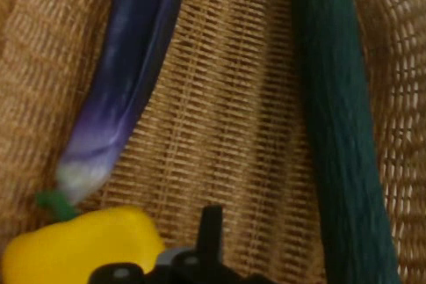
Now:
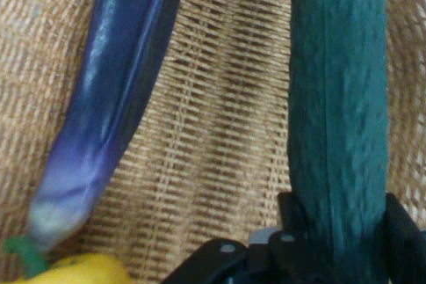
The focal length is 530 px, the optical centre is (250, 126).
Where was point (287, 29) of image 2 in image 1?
[277, 17]
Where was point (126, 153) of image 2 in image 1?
[139, 123]
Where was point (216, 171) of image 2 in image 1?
[219, 139]
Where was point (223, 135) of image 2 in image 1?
[224, 108]
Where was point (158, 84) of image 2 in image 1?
[166, 63]
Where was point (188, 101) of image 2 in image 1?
[193, 77]
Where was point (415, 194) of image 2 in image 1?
[392, 154]
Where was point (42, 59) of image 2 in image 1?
[62, 39]
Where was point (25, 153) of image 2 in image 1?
[46, 123]
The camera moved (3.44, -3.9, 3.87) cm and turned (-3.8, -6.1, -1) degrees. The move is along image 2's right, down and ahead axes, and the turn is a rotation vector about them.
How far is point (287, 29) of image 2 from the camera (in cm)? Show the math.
Match in image 1: (277, 17)
Lens distortion: small
With the camera's turn undone = (277, 17) rotated by (3.8, 6.1, 1) degrees = (337, -21)
Parallax in x = 337 − 287 = 50 px
Pixels from centre = 337 − 250 = 87 px
Depth = (focal length × move right − pixels from centre × move ahead) / parallax = (530 × 3.44 − 87 × 3.87) / 50 = (1823.2 − 336.69) / 50 = 1486.51 / 50 = 29.7 cm
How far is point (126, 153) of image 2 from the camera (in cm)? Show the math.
Match in image 1: (139, 123)
Lens distortion: small
With the camera's turn undone = (139, 123) rotated by (3.8, 6.1, 1) degrees = (197, 87)
Parallax in x = 197 − 126 = 71 px
Pixels from centre = 197 − 250 = -53 px
Depth = (focal length × move right − pixels from centre × move ahead) / parallax = (530 × 3.44 − (-53) × 3.87) / 71 = (1823.2 − (-205.11)) / 71 = 2028.31 / 71 = 28.6 cm
